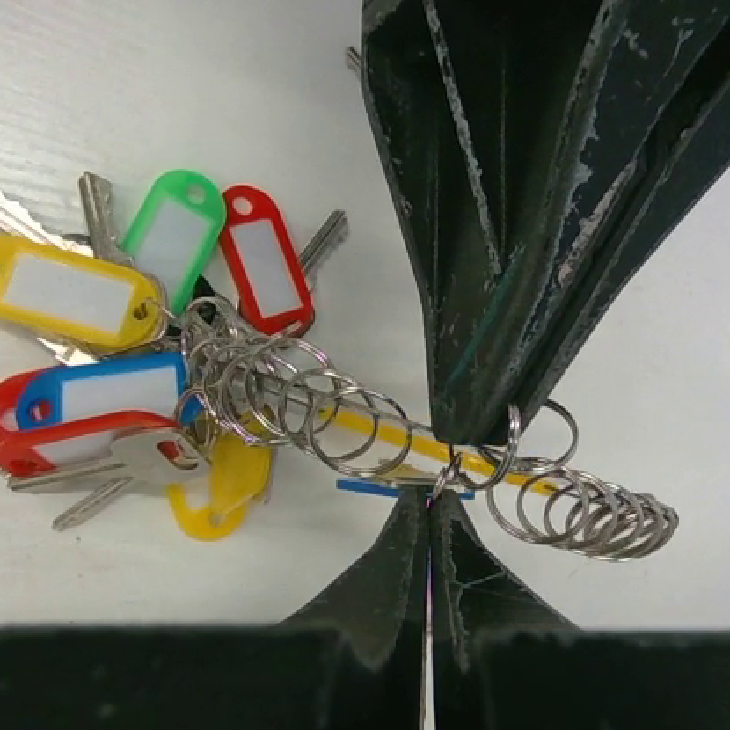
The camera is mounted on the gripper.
The green-tagged key at (171,236) would end up on which side, right or left, if the picture were turned through 180°?
right
Which way, left or right, should you tell someone standing in front of the camera and facing it to turn so the green-tagged key at (171,236) is straight ahead?
right
